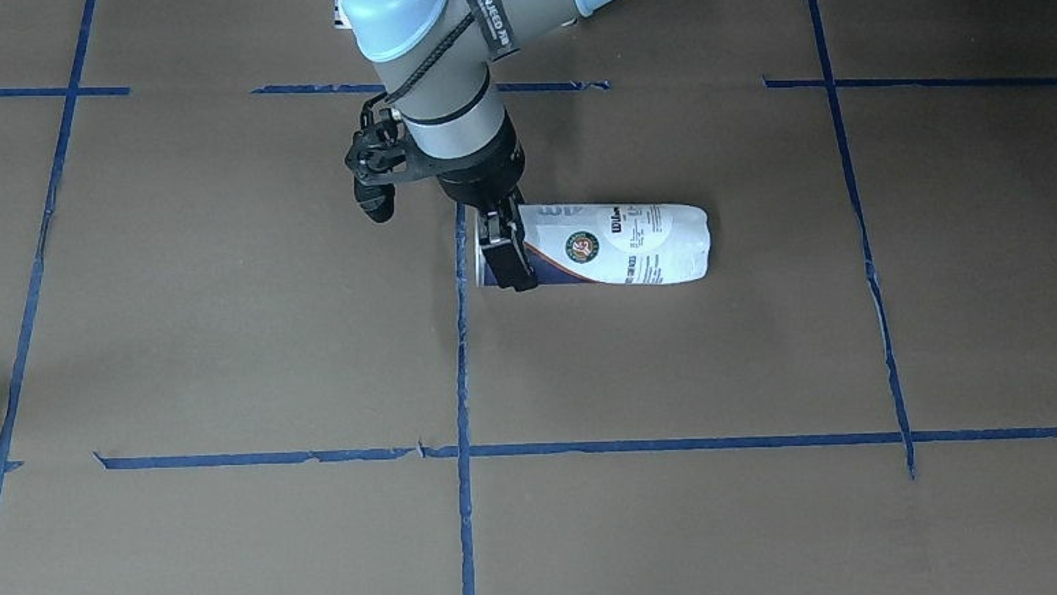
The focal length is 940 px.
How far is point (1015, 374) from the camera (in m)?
0.886
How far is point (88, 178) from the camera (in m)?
0.925
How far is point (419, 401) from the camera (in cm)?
84.9
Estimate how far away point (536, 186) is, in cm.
95.1
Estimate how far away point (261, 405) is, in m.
0.842
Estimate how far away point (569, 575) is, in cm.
79.3
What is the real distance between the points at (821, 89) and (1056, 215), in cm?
27.1
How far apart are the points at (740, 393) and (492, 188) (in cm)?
30.5
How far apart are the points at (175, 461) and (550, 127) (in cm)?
48.8
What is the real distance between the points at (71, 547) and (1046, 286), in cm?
92.8
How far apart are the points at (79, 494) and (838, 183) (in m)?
0.775
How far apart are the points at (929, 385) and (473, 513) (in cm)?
44.0
